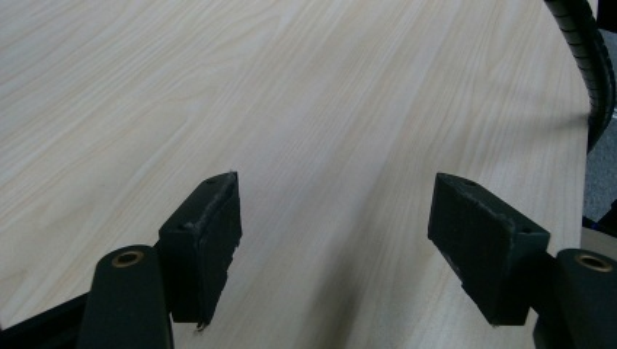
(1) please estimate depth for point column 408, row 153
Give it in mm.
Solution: Approximately 187 mm
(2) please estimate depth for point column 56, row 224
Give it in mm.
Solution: Approximately 163 mm
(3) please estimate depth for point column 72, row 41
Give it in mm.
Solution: Approximately 244 mm
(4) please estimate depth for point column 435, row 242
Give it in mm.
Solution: Approximately 103 mm
